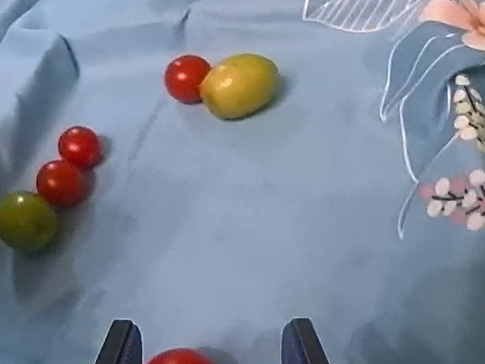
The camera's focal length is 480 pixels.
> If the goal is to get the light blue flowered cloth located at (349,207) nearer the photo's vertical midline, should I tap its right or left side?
Right.
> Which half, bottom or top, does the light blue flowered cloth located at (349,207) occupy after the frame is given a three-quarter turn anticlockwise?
Bottom.
